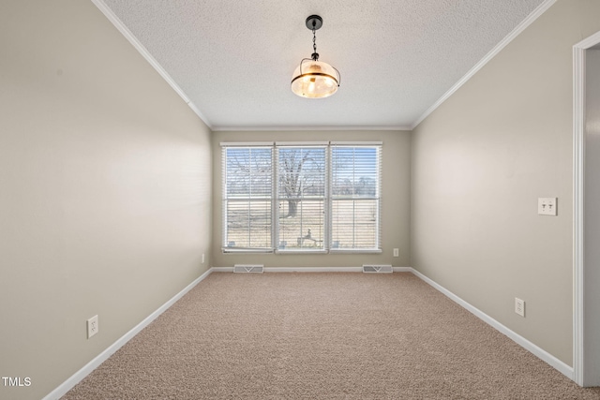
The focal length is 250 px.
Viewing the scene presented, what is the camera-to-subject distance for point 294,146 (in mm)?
4414

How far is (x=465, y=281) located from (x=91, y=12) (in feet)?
13.3

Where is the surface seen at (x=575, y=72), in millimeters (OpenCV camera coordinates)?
(1741, -807, 1610)

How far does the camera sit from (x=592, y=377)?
1588mm

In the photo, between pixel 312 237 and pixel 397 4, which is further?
pixel 312 237

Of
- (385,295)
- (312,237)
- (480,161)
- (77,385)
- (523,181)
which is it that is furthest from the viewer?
(312,237)

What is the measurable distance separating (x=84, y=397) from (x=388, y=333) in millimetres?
2200

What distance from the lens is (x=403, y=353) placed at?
196 centimetres

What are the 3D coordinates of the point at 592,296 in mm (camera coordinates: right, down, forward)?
(1806, 597, 1574)

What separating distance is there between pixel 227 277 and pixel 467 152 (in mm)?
3671

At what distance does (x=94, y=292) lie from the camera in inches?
69.9

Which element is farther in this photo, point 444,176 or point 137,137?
point 444,176

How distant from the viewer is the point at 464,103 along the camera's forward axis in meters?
2.83

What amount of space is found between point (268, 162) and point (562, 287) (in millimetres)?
3779

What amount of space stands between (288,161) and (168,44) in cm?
251

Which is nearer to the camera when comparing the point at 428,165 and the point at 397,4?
the point at 397,4

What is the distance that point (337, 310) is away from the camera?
9.14ft

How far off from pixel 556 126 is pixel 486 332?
1.77 metres

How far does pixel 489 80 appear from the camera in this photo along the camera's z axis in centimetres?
240

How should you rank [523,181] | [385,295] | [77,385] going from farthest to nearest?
[385,295] > [523,181] > [77,385]

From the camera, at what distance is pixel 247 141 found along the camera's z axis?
14.5ft

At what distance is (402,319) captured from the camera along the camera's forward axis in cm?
254

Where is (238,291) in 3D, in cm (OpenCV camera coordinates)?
(-82, 122, 338)
